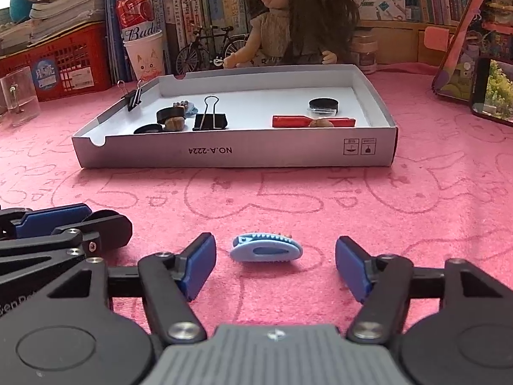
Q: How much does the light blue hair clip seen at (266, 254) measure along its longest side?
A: 3.9 cm.
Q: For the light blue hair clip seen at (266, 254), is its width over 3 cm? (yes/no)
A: No.
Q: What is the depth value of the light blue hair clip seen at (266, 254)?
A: 16.8 cm.
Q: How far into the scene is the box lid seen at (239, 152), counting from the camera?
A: 25.6 cm.
